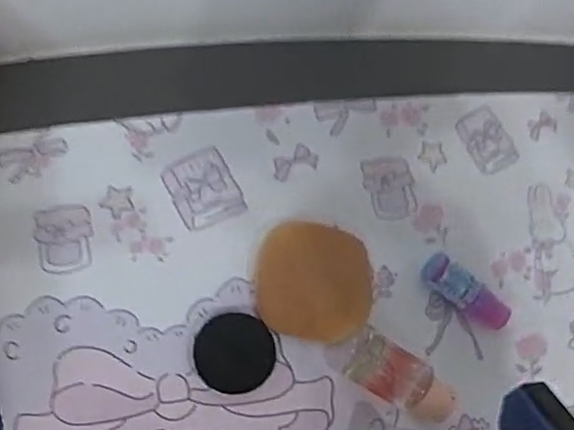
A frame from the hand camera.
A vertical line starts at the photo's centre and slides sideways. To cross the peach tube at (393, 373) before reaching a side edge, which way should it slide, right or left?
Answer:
Right.
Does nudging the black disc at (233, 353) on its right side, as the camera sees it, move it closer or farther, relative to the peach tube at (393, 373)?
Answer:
Farther.
